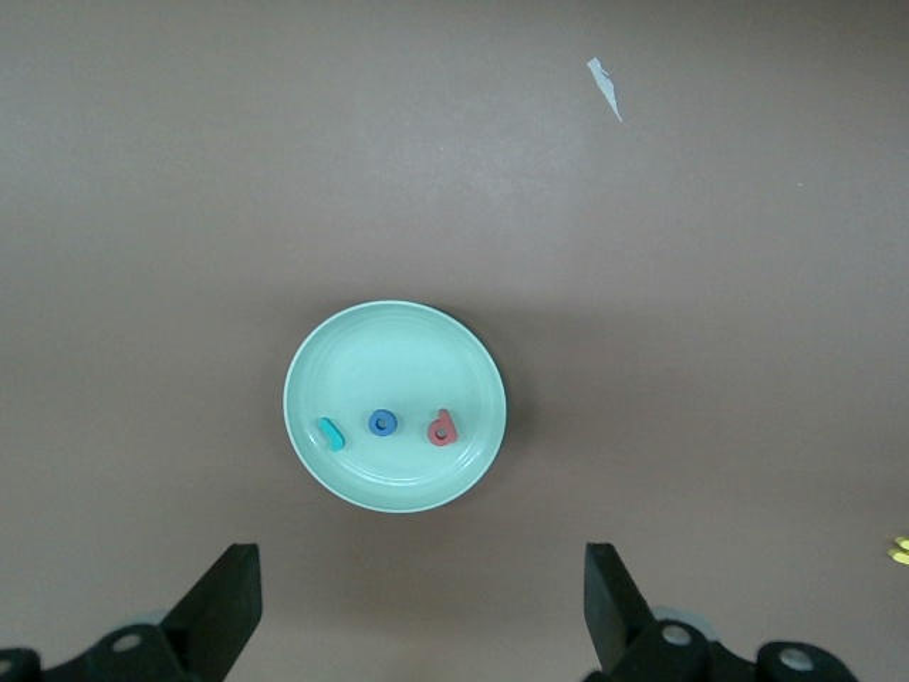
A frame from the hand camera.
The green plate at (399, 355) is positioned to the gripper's left.
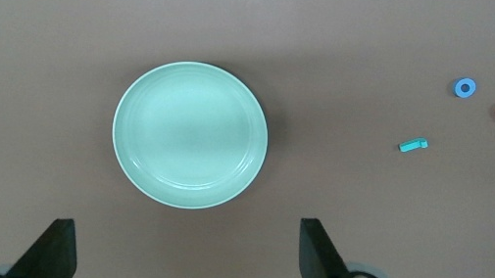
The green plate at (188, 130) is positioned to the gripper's left.
